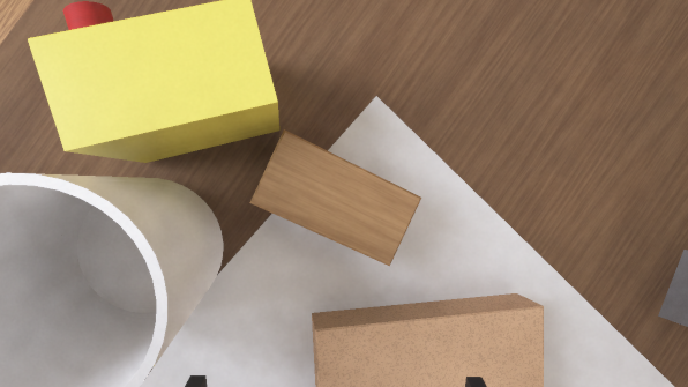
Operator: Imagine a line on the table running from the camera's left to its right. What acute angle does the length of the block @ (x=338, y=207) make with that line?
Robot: approx. 25 deg
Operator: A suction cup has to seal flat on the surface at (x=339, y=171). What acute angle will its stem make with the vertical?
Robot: approx. 0 deg
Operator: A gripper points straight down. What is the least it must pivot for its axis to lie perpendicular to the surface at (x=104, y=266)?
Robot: approx. 0 deg
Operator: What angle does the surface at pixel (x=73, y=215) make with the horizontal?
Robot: approx. 90 deg
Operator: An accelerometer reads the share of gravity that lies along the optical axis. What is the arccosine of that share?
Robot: approx. 10 deg
